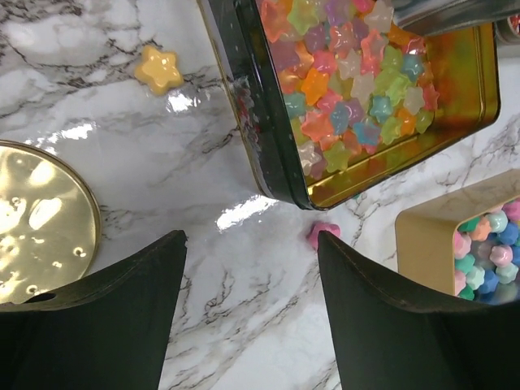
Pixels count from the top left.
What is the distance that the fingertips are from the gold round lid? 9.4 cm
What is the distance that the fingertips are from the pink candy at pixel <461, 240>? 22.4 cm
